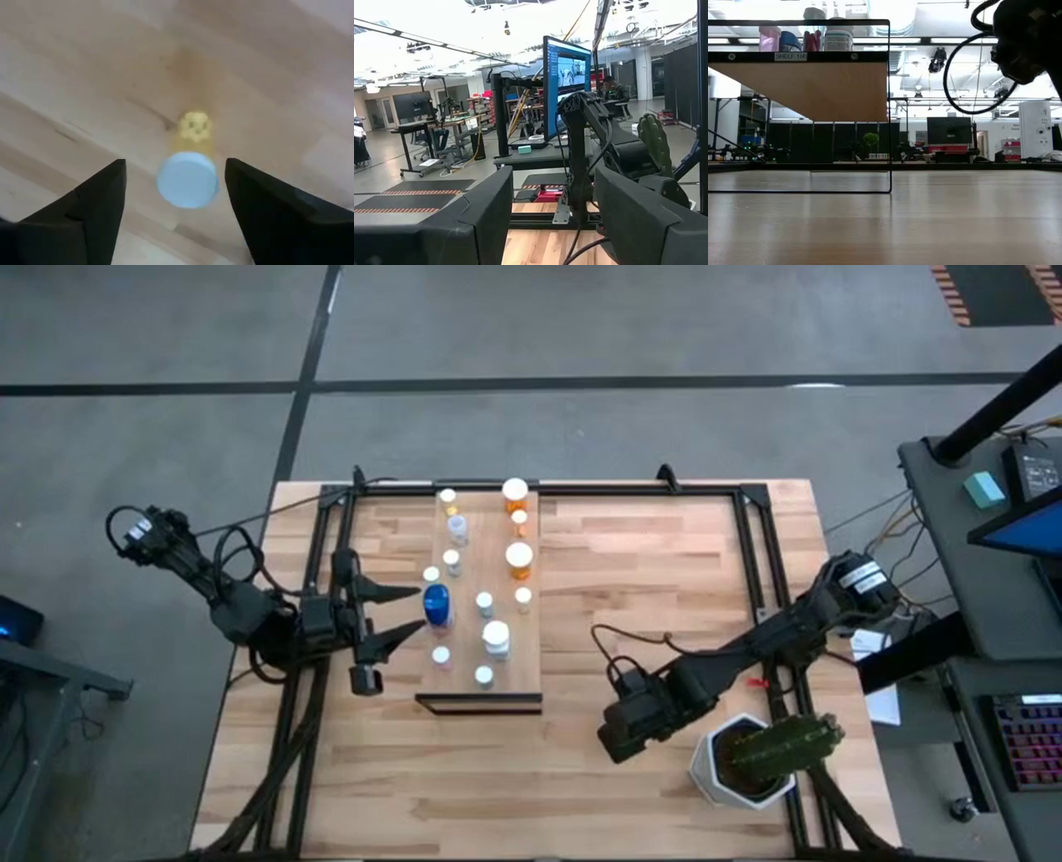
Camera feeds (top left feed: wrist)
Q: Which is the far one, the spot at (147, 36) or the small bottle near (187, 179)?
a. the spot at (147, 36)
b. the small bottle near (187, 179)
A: a
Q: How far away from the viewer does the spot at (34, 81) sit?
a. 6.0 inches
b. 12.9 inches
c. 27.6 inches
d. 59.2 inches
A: a
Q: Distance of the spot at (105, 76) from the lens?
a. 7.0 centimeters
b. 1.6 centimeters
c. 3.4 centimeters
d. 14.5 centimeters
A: d
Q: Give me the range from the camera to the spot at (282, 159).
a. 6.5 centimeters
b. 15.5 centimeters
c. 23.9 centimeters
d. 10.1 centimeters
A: b
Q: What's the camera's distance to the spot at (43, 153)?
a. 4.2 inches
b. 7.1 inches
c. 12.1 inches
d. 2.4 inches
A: b
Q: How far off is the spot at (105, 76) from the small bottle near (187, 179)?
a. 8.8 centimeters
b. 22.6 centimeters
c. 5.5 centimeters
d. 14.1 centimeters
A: a
